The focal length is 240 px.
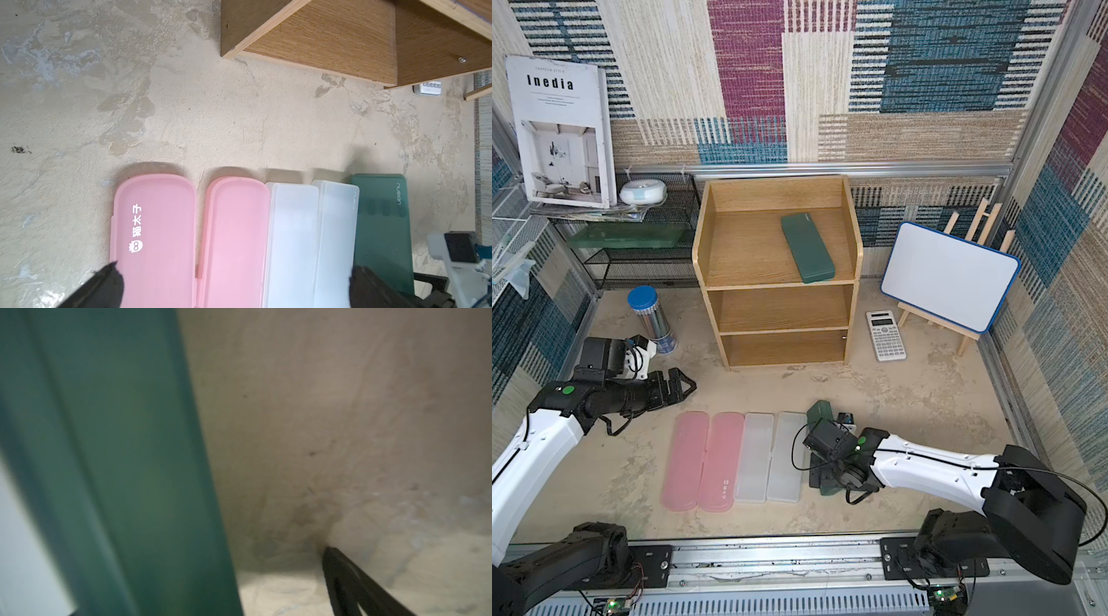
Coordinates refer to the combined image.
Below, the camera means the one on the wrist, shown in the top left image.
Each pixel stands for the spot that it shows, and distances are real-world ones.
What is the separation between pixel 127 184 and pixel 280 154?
0.590ft

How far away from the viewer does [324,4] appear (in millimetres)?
313

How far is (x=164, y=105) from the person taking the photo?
0.236 metres

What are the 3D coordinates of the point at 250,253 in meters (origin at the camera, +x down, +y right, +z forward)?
(0.103, 0.004, 0.271)

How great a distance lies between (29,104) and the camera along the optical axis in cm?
18.6

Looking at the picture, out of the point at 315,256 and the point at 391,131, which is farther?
the point at 391,131

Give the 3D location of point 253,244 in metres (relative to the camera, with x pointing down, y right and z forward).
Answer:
(0.095, 0.008, 0.274)

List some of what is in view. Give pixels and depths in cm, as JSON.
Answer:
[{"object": "dark green case", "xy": [382, 229], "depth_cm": 35.6}]

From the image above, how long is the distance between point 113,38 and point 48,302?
0.216m

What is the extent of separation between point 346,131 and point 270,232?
0.189 metres

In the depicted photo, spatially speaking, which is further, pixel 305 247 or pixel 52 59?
pixel 305 247

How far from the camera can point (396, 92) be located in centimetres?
43.6

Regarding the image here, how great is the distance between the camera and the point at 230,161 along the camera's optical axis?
27.3 cm

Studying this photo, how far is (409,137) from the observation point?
0.458 metres

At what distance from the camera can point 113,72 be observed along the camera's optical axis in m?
0.214

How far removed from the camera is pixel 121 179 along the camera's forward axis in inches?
8.61

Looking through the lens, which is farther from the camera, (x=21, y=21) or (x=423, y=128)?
(x=423, y=128)

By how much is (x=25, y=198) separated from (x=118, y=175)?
67 millimetres
